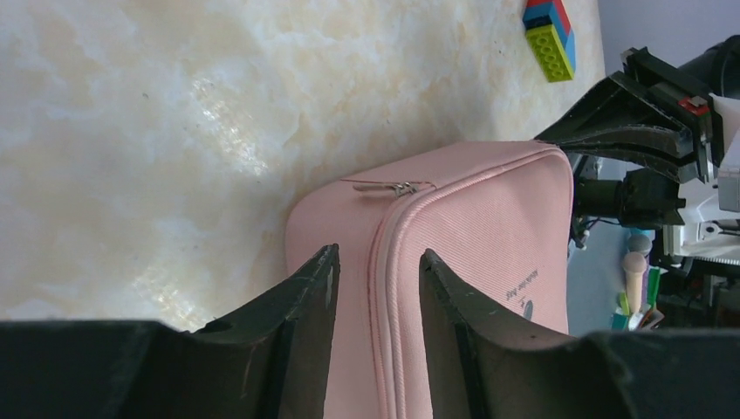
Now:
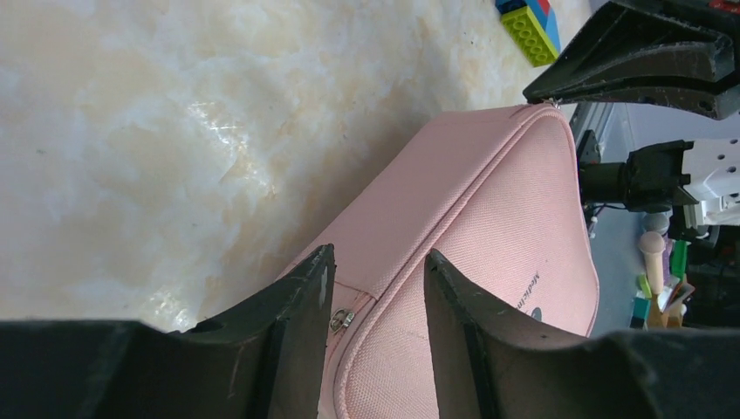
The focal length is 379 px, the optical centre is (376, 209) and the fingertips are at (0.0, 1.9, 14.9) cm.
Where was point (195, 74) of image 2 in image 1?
[274, 45]
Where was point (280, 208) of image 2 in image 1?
[329, 179]
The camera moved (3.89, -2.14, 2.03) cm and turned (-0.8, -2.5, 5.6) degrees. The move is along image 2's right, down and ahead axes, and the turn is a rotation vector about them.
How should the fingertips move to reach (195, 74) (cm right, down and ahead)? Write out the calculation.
Match in image 1: (274, 45)
Lens distortion: small
Without the rotation = (274, 45) rotated by (0.8, 2.5, -5.6) degrees = (275, 51)
Disparity in x = 275 - 195 = 80 px
Pixels from centre = 275 - 376 = -101 px
Depth = (focal length * move right - pixels from centre * move ahead) / disparity = (379 * 3.89 - (-101) * 2.03) / 80 = (1474.31 - (-205.03)) / 80 = 1679.34 / 80 = 21.0 cm
Right of the camera: about -10.2 cm
Down from the camera: about -7.6 cm
Offset = (right, down, depth) - fingertips = (-10.2, -7.6, 21.0) - (0.0, 1.9, 14.9) = (-10.2, -9.5, 6.1) cm
Between the fingers? no
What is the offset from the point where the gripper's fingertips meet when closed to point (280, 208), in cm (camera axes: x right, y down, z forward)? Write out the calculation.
Match in image 1: (329, 179)
Lens distortion: small
Without the rotation = (329, 179) rotated by (0.8, 2.5, -5.6) degrees = (343, 178)
Disparity in x = 343 - 280 = 63 px
Pixels from centre = 343 - 376 = -33 px
Depth = (focal length * move right - pixels from centre * move ahead) / disparity = (379 * 3.89 - (-33) * 2.03) / 63 = (1474.31 - (-66.99)) / 63 = 1541.3 / 63 = 24.5 cm
Right of the camera = (x - centre x) * depth / focal length = (280 - 376) * 24.5 / 379 = -6.2 cm
Down from the camera = (y - centre y) * depth / focal length = (208 - 209) * 24.5 / 379 = -0.1 cm
Offset = (right, down, depth) - fingertips = (-6.2, -0.1, 24.5) - (0.0, 1.9, 14.9) = (-6.2, -2.0, 9.6) cm
Between the fingers? no
